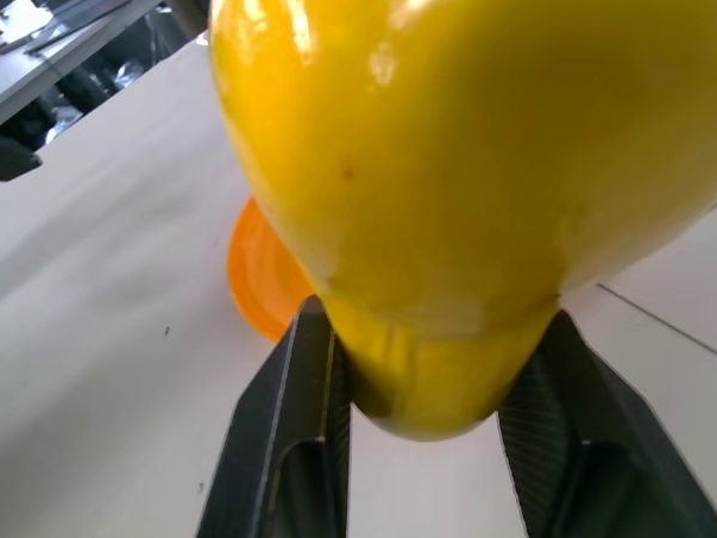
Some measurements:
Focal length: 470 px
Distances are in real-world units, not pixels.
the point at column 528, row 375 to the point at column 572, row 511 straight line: 2 centimeters.
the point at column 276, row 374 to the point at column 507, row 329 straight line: 3 centimeters.
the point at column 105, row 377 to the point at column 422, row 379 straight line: 28 centimeters.
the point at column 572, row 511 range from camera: 6 centimeters.
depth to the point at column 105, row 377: 29 centimeters.
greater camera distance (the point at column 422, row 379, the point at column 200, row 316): The point at column 200, row 316.
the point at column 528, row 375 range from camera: 7 centimeters.
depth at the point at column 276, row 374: 6 centimeters.
